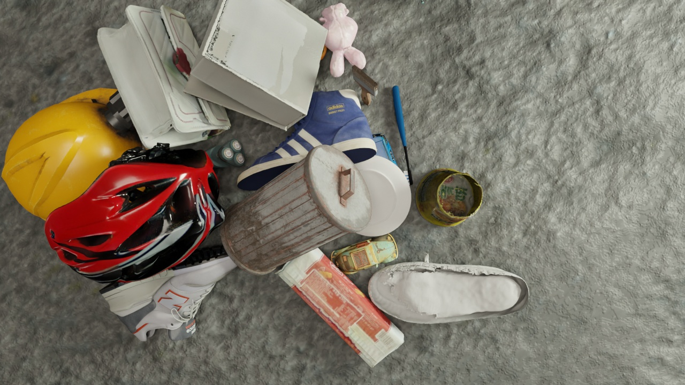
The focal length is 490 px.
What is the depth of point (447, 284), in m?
0.754
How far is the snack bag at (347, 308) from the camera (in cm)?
80.2
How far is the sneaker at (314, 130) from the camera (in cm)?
78.1
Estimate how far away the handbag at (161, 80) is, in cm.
75.1
